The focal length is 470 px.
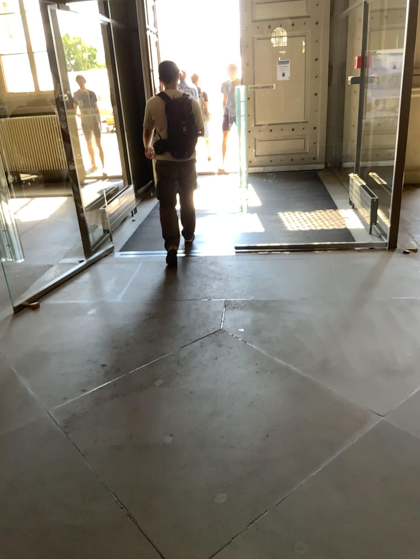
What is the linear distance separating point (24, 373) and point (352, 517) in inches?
80.2

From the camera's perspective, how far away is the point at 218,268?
13.9 ft

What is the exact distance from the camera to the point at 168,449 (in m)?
2.23

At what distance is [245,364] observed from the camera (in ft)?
9.31

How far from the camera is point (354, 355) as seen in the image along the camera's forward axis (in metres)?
2.83

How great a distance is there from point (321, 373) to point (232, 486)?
95 cm

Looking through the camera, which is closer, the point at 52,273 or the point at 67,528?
the point at 67,528

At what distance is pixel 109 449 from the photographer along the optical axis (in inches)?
88.4

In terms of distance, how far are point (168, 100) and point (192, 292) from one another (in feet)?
5.73

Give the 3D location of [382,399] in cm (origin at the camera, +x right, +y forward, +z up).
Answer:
(91, 244, -66)

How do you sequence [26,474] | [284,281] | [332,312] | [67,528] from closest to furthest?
[67,528]
[26,474]
[332,312]
[284,281]

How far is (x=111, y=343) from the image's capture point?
10.4 ft

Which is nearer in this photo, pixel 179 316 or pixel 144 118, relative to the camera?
pixel 179 316

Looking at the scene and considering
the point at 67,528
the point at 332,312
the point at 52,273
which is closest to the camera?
the point at 67,528

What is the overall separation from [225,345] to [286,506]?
4.17 feet

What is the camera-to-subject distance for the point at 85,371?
287 centimetres

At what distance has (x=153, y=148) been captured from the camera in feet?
14.5

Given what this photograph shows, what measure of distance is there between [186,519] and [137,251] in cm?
327

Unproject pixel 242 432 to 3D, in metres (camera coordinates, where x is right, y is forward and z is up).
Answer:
(0.17, 2.31, -0.78)

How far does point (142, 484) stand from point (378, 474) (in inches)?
40.2

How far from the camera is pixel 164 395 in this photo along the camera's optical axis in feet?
8.59

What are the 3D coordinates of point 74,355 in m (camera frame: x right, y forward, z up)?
(-0.87, 3.04, -0.54)

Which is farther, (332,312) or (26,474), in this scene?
(332,312)
